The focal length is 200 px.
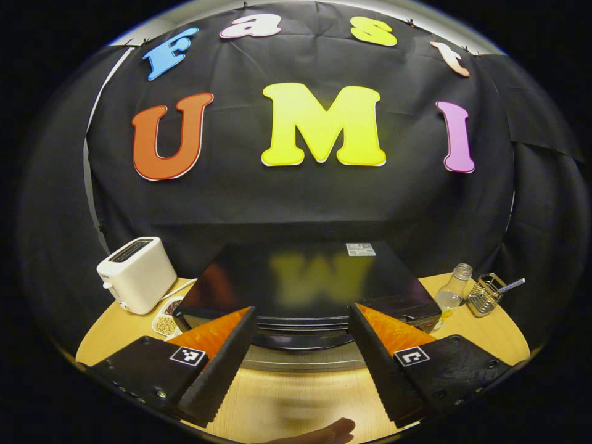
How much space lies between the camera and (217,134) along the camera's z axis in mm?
463

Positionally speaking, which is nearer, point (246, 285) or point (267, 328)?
point (267, 328)

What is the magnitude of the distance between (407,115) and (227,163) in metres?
0.54

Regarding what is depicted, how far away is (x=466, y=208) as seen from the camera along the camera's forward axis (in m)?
0.48

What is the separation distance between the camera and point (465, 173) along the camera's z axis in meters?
0.44

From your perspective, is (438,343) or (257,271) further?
(257,271)

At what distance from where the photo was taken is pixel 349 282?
0.23 m

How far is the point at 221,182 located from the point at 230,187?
0.101ft

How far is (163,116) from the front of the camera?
16.53 inches

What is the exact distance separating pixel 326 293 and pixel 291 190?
361mm

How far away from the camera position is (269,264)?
11.19 inches

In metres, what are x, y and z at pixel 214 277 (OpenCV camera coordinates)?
(-0.114, 0.086, 0.247)

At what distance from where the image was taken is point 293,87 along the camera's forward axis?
1.395 feet

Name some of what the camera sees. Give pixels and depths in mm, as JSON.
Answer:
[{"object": "oven", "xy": [309, 290], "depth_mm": 217}]

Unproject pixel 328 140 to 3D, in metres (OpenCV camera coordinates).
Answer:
(0.083, -0.244, 0.476)

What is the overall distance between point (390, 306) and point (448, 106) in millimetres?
680

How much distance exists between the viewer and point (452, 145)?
16.47 inches

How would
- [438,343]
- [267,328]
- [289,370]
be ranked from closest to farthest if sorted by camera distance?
[438,343], [267,328], [289,370]
